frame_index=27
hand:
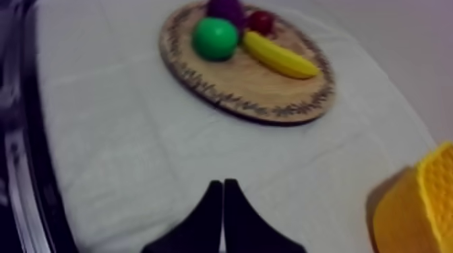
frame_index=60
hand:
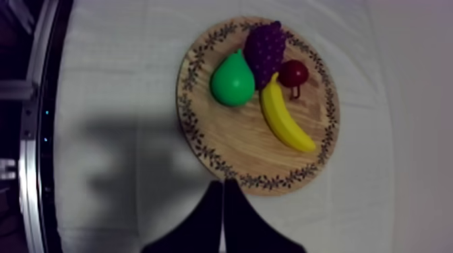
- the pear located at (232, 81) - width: 2.6 in
